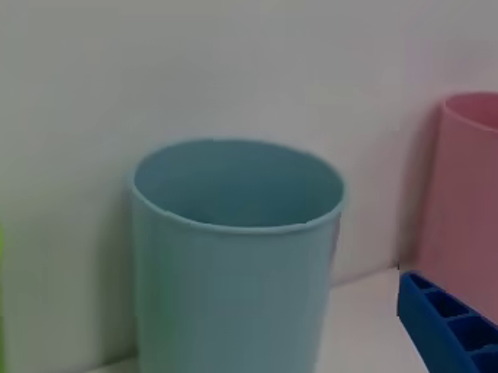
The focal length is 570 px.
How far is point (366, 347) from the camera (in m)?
0.591
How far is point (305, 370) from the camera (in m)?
0.445
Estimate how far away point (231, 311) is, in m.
0.390
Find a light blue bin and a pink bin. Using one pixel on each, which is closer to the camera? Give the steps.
Light blue bin: at (233, 267), depth ≈ 37.5 cm
Pink bin: at (479, 228), depth ≈ 59.6 cm
Compare the depths: 37.5 < 59.6
Answer: light blue bin
